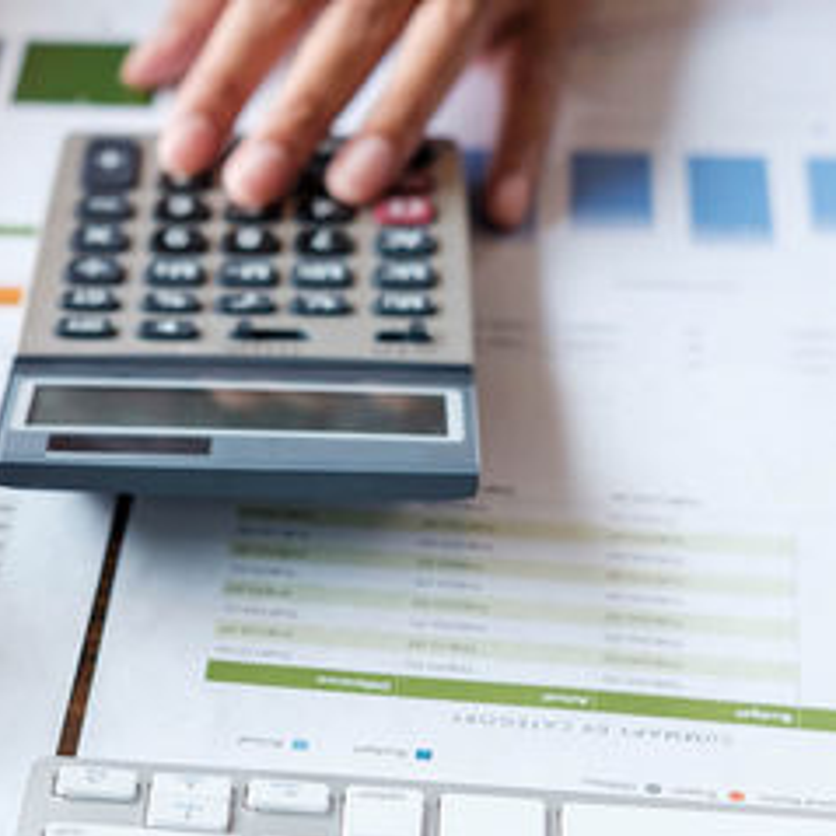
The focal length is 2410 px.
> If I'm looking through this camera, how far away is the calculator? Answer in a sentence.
Relative to the camera, the calculator sits at a depth of 54.8 centimetres.
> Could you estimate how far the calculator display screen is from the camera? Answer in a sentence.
By my estimate, the calculator display screen is 53.0 centimetres from the camera.
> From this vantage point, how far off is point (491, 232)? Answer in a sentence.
Looking through the camera, point (491, 232) is about 60.4 centimetres away.
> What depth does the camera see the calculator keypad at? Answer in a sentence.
The range from the camera to the calculator keypad is 56.3 centimetres.
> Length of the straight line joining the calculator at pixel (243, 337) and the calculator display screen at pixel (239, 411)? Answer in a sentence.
Measured point to point, the calculator at pixel (243, 337) and the calculator display screen at pixel (239, 411) are 2.5 centimetres apart.
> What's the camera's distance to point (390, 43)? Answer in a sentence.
The camera is separated from point (390, 43) by 61.4 centimetres.
